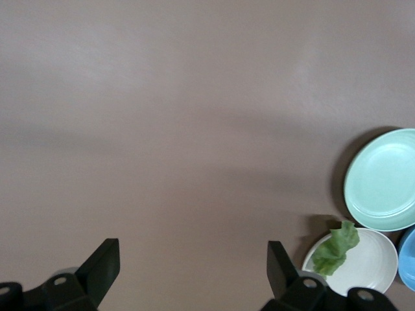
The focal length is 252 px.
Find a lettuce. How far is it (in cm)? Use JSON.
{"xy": [335, 248], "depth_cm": 44.6}
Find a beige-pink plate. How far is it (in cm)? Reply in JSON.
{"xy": [372, 266], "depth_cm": 50.7}
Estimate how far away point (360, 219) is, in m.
0.464
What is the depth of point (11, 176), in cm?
42.4
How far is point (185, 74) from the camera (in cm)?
40.2
